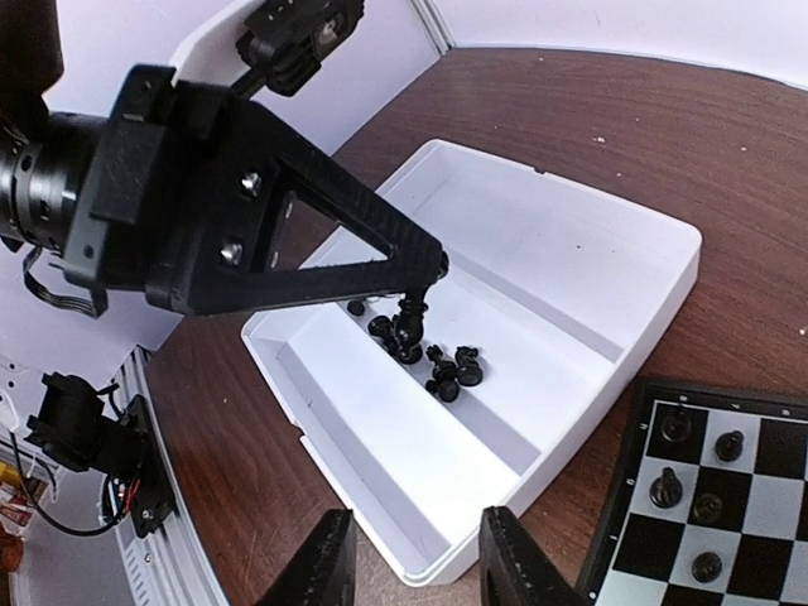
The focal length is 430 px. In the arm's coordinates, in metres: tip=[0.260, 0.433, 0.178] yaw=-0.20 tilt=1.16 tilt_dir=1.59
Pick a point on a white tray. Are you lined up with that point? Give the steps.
White tray: pixel (568, 280)
Spot straight below the gripper: (547, 558)
Error right in the image ≈ 0.048 m
Error up in the image ≈ 0.180 m
Image right, in the arm's axes = (cos(yaw), sin(yaw)) = (cos(-0.20), sin(-0.20)) = (0.980, -0.199)
Image up, in the arm's axes = (-sin(yaw), cos(yaw)) = (0.199, 0.980)
Move = error right × image right + error up × image up = 0.048 × (0.980, -0.199) + 0.180 × (0.199, 0.980) = (0.083, 0.167) m
Goal = tip + move = (0.260, 0.433) + (0.083, 0.167) = (0.343, 0.600) m
Length of the move = √(0.083² + 0.167²) = 0.186 m
Lined up (within 0.02 m)? 0.186 ≥ 0.02, so no
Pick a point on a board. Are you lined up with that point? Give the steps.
Board: pixel (647, 546)
Spot straight below the gripper: (547, 558)
Error right in the image ≈ 0.055 m
Error up in the image ≈ -0.006 m, ignoring height (the point only appears above the landing spot because of the viewpoint)
Image right, in the arm's axes = (cos(yaw), sin(yaw)) = (cos(-0.20), sin(-0.20)) = (0.980, -0.199)
Image up, in the arm's axes = (-sin(yaw), cos(yaw)) = (0.199, 0.980)
Move = error right × image right + error up × image up = 0.055 × (0.980, -0.199) + (-0.006) × (0.199, 0.980) = (0.053, -0.017) m
Goal = tip + move = (0.260, 0.433) + (0.053, -0.017) = (0.313, 0.416) m
Length of the move = √(0.053² + (-0.017)²) = 0.056 m
Lined up (within 0.02 m)? 0.056 ≥ 0.02, so no
